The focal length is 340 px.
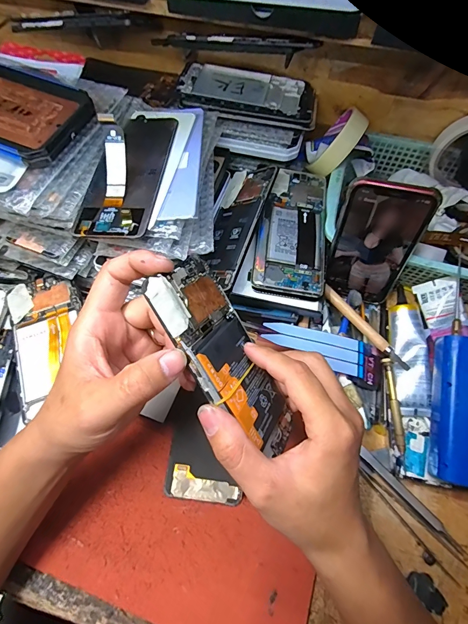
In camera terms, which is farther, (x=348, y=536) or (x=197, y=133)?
(x=197, y=133)

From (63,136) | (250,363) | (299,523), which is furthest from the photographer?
(63,136)

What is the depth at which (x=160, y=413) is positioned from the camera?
12.64 inches

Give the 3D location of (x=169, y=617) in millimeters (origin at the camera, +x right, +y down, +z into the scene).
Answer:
(-52, 247, 274)

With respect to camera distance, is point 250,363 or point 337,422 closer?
point 337,422

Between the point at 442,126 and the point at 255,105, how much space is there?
8.95 inches

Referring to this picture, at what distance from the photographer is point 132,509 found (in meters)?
0.31

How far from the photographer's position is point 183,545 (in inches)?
11.58

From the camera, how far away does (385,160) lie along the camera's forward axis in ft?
1.48

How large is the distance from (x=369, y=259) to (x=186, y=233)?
0.628ft

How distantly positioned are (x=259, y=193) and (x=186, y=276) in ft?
0.59

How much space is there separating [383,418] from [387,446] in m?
0.03

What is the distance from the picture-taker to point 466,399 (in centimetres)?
30.8

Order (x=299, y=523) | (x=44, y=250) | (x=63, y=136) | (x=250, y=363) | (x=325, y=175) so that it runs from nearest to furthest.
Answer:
(x=299, y=523)
(x=250, y=363)
(x=63, y=136)
(x=44, y=250)
(x=325, y=175)

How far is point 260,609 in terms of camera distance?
0.902ft

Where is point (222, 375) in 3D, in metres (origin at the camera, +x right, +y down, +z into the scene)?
(-0.008, 0.043, 0.226)

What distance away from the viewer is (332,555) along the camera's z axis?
0.21 metres

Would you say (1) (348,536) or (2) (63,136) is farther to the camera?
(2) (63,136)

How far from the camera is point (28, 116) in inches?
12.39

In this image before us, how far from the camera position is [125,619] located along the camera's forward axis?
274 mm

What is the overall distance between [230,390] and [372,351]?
21.7cm

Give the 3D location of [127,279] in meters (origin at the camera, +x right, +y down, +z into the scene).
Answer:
(-0.071, -0.021, 0.226)

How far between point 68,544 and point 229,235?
1.066 ft
